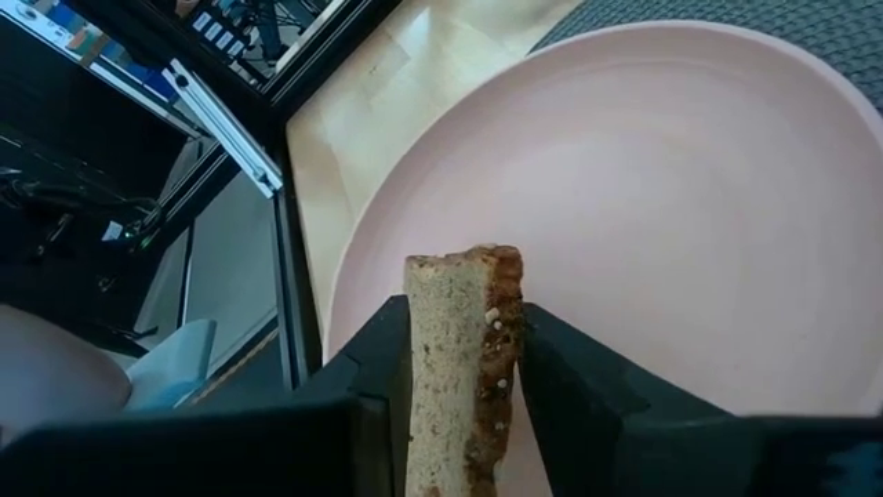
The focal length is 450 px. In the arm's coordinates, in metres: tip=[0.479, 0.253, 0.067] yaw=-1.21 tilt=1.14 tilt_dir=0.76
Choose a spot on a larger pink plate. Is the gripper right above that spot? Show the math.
Larger pink plate: pixel (662, 207)
Spot straight below the gripper: (482, 323)
Error right in the picture: about 0.039 m
Error up in the picture: about 0.049 m
Picture right, in the arm's axes = (cos(yaw), sin(yaw)) = (cos(-1.21), sin(-1.21)) = (0.353, -0.936)
Picture up, in the arm's axes = (-sin(yaw), cos(yaw)) = (0.936, 0.353)
Move = error right * picture right + error up * picture up = 0.039 * (0.353, -0.936) + 0.049 * (0.936, 0.353) = (0.060, -0.019) m
Target = tip + move = (0.479, 0.253) + (0.060, -0.019) = (0.539, 0.234) m
Length of the move = sqrt(0.060^2 + (-0.019)^2) = 0.063 m
Lined up (within 0.02 m)? 0.063 >= 0.02, so no
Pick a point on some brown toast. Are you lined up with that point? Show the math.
Brown toast: pixel (462, 361)
Spot straight below the gripper: (482, 323)
Error right in the picture: about 0.000 m
Error up in the picture: about -0.013 m
Picture right, in the arm's axes = (cos(yaw), sin(yaw)) = (cos(-1.21), sin(-1.21)) = (0.353, -0.936)
Picture up, in the arm's axes = (-sin(yaw), cos(yaw)) = (0.936, 0.353)
Move = error right * picture right + error up * picture up = 0.000 * (0.353, -0.936) + (-0.013) * (0.936, 0.353) = (-0.012, -0.005) m
Target = tip + move = (0.479, 0.253) + (-0.012, -0.005) = (0.467, 0.248) m
Length of the move = sqrt((-0.012)^2 + (-0.005)^2) = 0.013 m
Lined up (within 0.02 m)? 0.013 < 0.02, so yes
